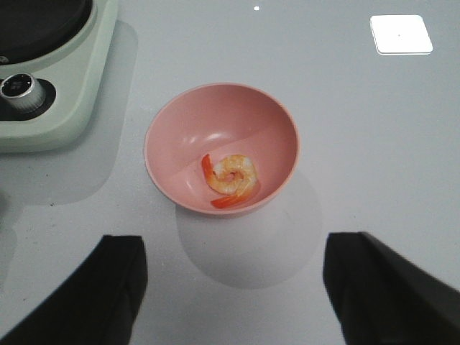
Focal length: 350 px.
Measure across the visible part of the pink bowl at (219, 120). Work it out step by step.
Real size ≈ 13.2 cm
Edges: (144, 149), (298, 149)
Size in the image = 298 - 144 = 154 px
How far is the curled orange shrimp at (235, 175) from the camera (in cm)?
33.6
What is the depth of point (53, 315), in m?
0.077
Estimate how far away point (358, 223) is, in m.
0.328
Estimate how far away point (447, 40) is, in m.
0.443
